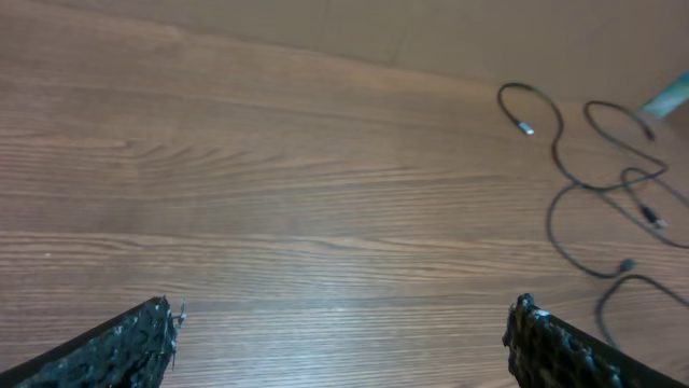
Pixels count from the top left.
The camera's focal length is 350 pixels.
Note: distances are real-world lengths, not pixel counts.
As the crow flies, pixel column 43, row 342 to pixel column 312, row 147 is three hundred thirty-six millimetres.
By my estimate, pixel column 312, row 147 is four hundred seventy-nine millimetres from the camera.
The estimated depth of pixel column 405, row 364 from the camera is three hundred forty-three millimetres.
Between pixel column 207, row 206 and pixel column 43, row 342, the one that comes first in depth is pixel column 43, row 342.
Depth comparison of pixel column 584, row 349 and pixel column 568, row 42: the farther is pixel column 568, row 42.
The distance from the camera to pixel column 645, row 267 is five hundred twenty-six millimetres.
